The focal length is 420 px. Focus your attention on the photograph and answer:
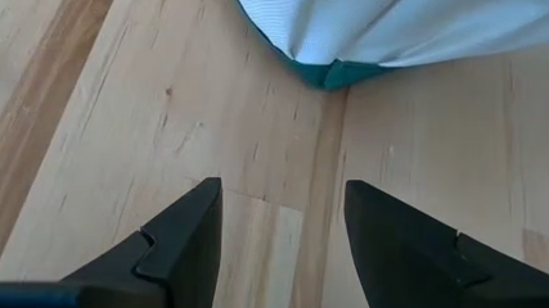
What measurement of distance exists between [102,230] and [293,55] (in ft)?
0.289

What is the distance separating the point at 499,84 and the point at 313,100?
0.099m

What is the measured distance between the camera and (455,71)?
0.196 m

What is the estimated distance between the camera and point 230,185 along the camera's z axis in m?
0.146

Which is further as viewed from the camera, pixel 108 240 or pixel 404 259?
pixel 108 240

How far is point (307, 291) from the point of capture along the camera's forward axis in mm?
144

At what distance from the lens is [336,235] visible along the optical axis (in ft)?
0.502

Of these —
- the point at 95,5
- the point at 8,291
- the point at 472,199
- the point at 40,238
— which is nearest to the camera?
the point at 8,291

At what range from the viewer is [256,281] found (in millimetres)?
139

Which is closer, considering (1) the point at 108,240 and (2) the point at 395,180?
(1) the point at 108,240

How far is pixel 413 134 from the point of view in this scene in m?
0.178

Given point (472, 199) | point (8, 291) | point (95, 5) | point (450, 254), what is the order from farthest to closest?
point (472, 199)
point (95, 5)
point (450, 254)
point (8, 291)

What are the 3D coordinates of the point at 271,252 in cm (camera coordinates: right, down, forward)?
(-0.1, 3.3, 14.4)

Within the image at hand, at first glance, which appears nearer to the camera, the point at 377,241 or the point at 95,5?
the point at 377,241

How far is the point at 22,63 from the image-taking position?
0.440ft

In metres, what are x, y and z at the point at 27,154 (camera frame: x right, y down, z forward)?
(-0.079, 0.000, 0.127)

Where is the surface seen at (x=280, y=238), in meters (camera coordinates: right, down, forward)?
(0.002, 0.029, 0.146)

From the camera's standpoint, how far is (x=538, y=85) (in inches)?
8.31

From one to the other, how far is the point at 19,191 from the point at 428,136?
0.155 meters

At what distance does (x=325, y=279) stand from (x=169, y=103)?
0.083 m

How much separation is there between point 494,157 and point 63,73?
178 millimetres

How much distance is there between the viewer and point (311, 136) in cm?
16.2

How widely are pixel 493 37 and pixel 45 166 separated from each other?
0.142m
